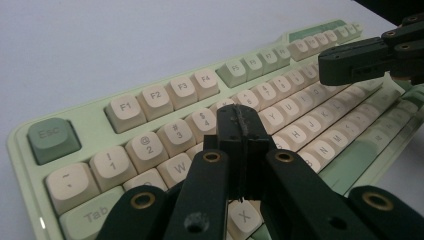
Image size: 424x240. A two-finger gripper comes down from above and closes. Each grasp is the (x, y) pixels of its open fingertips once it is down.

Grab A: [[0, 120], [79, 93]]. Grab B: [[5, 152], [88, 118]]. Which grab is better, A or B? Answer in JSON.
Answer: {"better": "B", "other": "misses"}

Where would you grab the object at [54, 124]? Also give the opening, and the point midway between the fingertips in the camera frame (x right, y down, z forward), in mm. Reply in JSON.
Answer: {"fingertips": [[5, 161], [95, 123]], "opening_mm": 40, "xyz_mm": [-80, 10, 109]}

